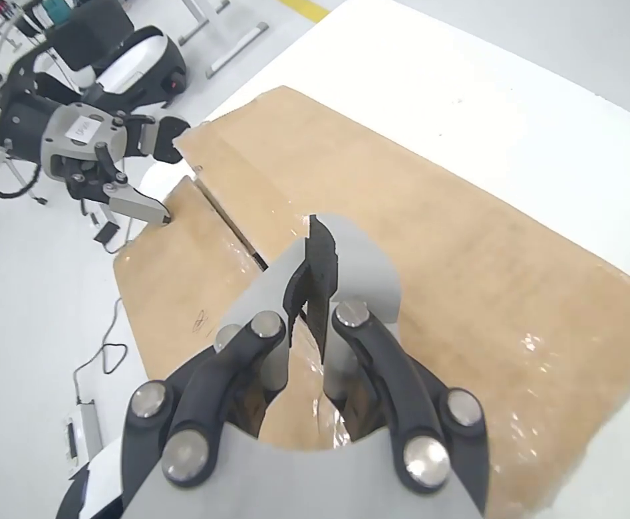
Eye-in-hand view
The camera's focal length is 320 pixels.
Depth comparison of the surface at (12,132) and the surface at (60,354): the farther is the surface at (60,354).
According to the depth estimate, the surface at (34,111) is 241 mm from the camera.
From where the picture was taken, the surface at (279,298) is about 98 mm away.
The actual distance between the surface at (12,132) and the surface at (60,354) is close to 1693 mm.
